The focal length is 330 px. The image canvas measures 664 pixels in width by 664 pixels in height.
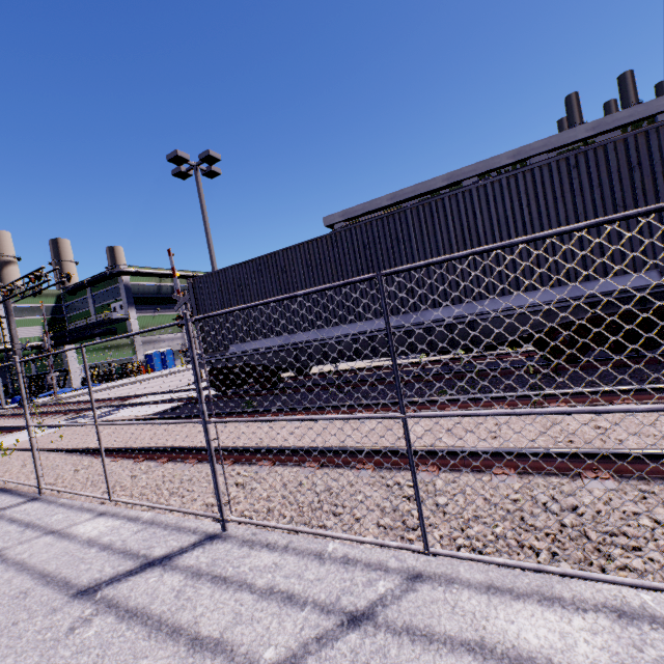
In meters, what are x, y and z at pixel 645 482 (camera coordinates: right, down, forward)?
(2.55, 1.23, 2.70)

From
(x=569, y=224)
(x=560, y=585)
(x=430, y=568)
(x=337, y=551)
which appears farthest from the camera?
(x=569, y=224)

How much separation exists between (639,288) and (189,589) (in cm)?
762

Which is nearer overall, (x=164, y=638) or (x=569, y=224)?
(x=164, y=638)

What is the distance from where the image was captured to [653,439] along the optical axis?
3.41 metres

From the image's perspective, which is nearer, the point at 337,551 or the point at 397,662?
the point at 397,662

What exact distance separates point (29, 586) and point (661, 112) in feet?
94.7

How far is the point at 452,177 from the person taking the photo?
2247cm

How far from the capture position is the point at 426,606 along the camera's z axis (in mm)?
2139

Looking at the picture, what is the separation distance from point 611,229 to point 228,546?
769cm

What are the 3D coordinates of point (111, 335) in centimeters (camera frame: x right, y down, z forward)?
(-3158, 52, 4756)

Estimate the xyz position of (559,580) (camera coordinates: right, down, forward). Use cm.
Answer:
(148, 161, 216)

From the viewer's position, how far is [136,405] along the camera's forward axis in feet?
43.3

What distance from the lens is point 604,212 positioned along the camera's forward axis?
5.98 metres

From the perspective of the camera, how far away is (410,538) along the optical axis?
2.70m

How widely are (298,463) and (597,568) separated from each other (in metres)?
3.13

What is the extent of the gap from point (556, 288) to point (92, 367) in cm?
4439

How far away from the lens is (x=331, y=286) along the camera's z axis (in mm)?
2553

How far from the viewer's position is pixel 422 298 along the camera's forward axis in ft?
24.9

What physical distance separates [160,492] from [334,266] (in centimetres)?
612

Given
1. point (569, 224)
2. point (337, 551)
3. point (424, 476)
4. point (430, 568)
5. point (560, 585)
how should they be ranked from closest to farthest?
point (560, 585) < point (430, 568) < point (337, 551) < point (424, 476) < point (569, 224)

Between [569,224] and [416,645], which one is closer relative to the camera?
[416,645]

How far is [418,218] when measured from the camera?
7.48 metres
